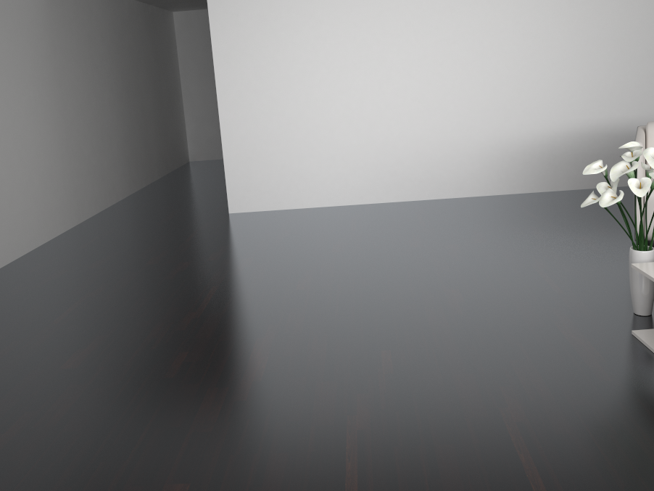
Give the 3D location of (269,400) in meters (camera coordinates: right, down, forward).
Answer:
(-0.22, 0.58, 2.52)

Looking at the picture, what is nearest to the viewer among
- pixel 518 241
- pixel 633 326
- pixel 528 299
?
pixel 633 326

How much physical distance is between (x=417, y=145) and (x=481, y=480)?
399cm

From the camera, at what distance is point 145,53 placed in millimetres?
7909

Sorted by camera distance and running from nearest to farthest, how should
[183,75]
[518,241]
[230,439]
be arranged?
[230,439] < [518,241] < [183,75]

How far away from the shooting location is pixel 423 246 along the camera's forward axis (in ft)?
14.3

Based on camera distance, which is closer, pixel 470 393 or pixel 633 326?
pixel 470 393

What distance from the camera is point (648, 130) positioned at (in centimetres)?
424

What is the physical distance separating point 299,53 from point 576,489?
436cm

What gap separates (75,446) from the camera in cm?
233

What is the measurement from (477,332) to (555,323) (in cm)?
37

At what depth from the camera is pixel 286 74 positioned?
5.50 metres

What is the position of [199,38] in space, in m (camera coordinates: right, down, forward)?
(-1.91, -3.09, 9.27)

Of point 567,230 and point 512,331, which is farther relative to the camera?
point 567,230

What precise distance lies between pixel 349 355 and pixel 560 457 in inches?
40.1

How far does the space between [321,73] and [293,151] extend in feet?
2.44

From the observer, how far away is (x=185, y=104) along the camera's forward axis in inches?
376

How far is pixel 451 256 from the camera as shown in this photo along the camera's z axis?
13.4 ft

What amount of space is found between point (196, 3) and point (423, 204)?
481cm

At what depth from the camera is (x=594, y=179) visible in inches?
222

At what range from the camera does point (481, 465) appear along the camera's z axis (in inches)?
80.3

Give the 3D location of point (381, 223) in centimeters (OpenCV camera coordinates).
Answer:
(43, -18, 506)

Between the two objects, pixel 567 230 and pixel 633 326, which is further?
pixel 567 230
